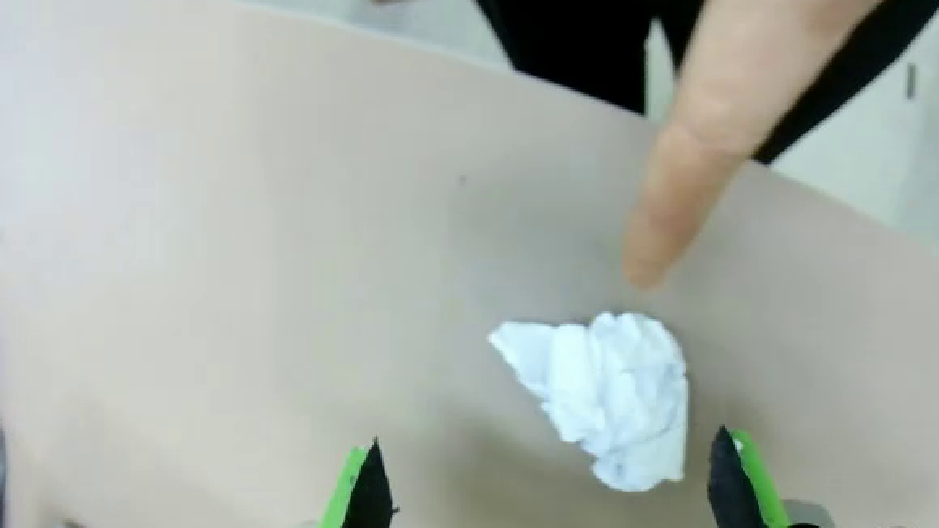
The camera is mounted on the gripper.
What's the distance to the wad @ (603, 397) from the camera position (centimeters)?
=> Estimated at 17.2 centimeters.
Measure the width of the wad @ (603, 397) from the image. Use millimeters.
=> roughly 46 millimeters
